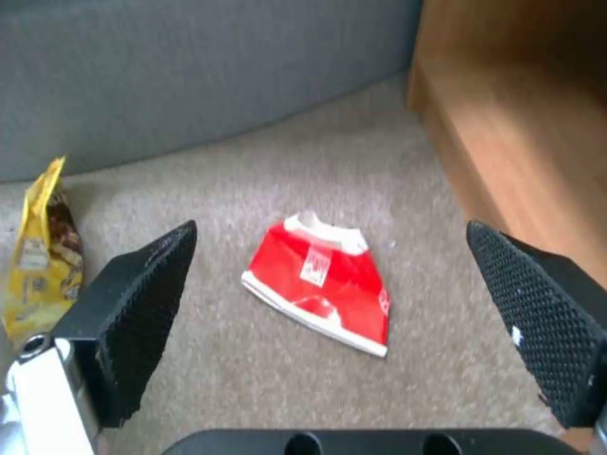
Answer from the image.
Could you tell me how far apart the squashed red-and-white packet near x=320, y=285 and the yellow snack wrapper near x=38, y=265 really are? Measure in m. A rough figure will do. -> Looks like 0.33 meters.
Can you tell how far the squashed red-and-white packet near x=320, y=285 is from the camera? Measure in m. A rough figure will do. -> 0.34 meters or so.
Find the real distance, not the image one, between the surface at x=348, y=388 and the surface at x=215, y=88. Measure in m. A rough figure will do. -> About 0.34 meters.
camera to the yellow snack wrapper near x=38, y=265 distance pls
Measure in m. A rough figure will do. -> It's 0.36 meters away.
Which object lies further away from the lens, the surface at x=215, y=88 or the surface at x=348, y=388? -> It's the surface at x=215, y=88.
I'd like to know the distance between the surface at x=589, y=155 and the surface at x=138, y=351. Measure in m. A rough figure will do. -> Roughly 0.48 meters.
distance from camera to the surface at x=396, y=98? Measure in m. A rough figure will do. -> About 0.51 meters.
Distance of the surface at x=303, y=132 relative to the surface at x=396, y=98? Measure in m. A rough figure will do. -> They're about 0.16 meters apart.
